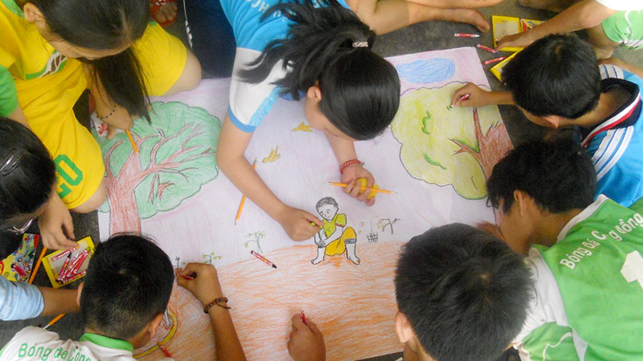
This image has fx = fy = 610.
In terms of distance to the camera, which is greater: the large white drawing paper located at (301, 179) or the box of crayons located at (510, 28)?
the box of crayons
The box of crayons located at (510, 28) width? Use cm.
9.2 centimetres
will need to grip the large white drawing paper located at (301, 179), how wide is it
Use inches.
34.0 inches
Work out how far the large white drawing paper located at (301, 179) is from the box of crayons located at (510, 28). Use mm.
709 millimetres
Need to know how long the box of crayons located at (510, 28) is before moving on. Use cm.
13.3 centimetres
